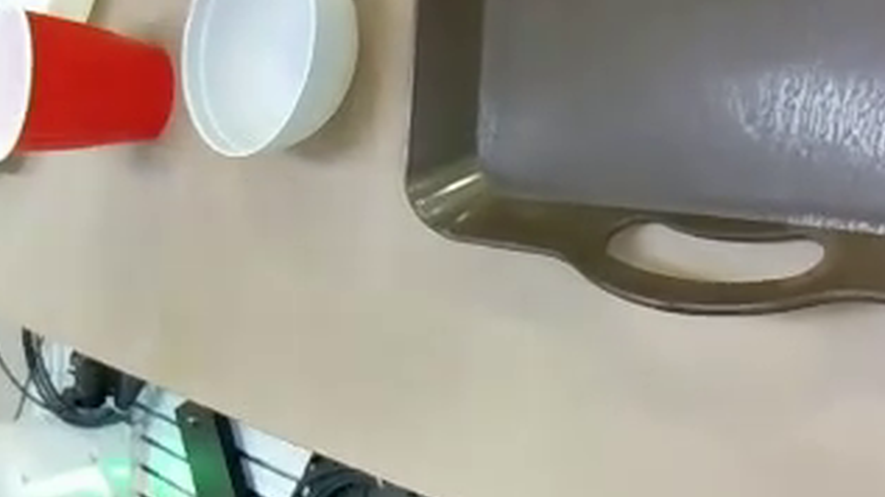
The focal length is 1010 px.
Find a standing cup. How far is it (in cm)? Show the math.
Pixel: (68, 82)
Endpoints: (72, 20), (72, 149)
Size in the image = 149 - 20 = 129 px
Physical size ~ 7.8 cm
Depth = focal length * physical size / size in the image = 1010 * 7.8 / 129 = 61.1 cm
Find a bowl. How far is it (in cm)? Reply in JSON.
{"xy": [263, 43], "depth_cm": 54.4}
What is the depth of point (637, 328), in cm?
38.0
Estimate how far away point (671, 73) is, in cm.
36.4
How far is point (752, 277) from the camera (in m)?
0.339
